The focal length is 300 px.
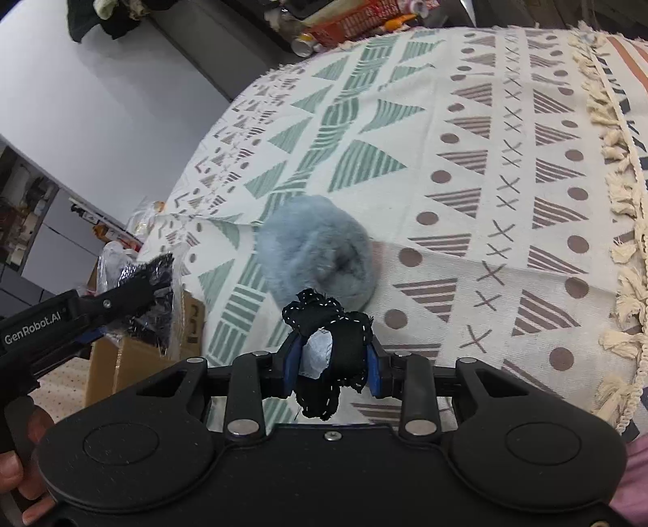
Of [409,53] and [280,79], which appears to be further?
[280,79]

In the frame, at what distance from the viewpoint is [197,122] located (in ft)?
4.519

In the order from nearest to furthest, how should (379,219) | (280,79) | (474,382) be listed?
(474,382) → (379,219) → (280,79)

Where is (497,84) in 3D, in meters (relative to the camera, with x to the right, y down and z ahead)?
(0.174, -0.192, 0.243)

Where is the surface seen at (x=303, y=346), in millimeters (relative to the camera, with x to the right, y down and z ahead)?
(-13, 34, 127)

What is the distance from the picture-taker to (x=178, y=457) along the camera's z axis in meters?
0.043

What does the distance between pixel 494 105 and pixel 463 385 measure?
281mm

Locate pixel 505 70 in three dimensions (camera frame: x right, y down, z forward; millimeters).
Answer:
(195, -222, 248)

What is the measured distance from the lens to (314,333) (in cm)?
12.8

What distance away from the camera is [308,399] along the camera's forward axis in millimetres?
124

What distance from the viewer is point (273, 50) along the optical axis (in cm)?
64.1

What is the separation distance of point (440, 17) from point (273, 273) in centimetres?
64.3

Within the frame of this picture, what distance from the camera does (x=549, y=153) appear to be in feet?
0.646

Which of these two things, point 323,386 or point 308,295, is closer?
point 323,386

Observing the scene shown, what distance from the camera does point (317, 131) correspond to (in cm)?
37.2

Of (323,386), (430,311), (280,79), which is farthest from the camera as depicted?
(280,79)

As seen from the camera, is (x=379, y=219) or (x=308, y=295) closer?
(x=308, y=295)

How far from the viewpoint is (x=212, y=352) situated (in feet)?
0.969

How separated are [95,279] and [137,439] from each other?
8.933ft

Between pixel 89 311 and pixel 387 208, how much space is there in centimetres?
22.8

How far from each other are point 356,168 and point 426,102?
0.112 meters

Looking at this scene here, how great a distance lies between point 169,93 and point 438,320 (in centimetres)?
164.9

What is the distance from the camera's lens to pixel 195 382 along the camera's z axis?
0.074 metres
